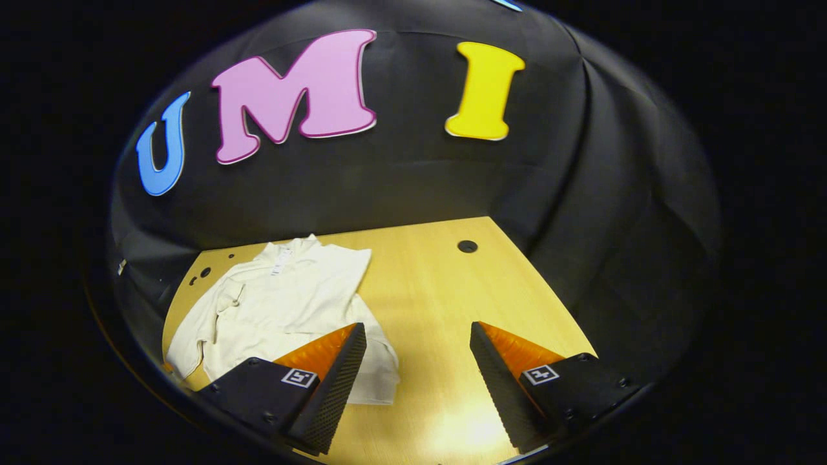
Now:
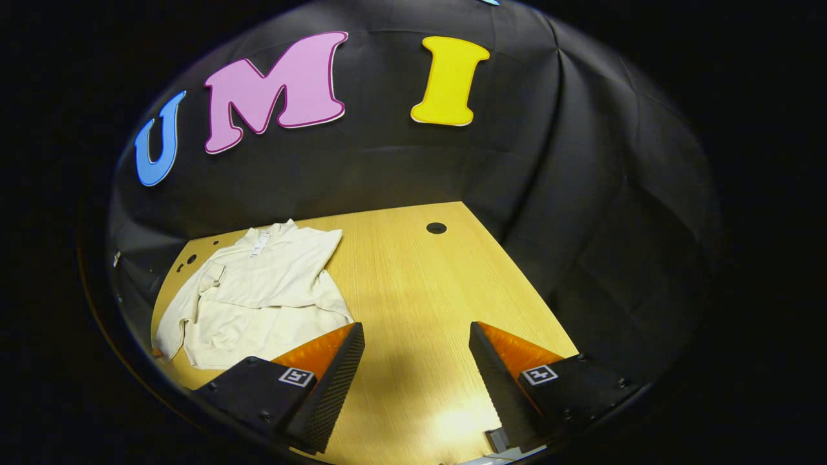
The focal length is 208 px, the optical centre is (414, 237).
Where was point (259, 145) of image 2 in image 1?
[278, 156]
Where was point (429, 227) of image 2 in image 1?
[460, 245]
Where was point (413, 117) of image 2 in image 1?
[448, 130]
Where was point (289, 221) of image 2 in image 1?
[311, 236]
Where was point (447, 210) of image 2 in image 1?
[477, 227]
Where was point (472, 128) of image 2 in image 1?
[505, 142]
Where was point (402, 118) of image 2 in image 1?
[436, 131]
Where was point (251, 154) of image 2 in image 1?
[268, 165]
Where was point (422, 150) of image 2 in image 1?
[454, 165]
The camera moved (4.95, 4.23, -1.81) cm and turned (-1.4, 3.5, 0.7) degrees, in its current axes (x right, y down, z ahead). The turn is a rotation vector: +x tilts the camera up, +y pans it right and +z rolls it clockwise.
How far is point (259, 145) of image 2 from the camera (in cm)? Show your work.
In image 1: (278, 156)
Lens distortion: too large to triangulate
Estimated depth ≈ 34.0 cm
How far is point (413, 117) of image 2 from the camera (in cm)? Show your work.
In image 1: (448, 130)
Lens distortion: too large to triangulate
Estimated depth ≈ 43.2 cm
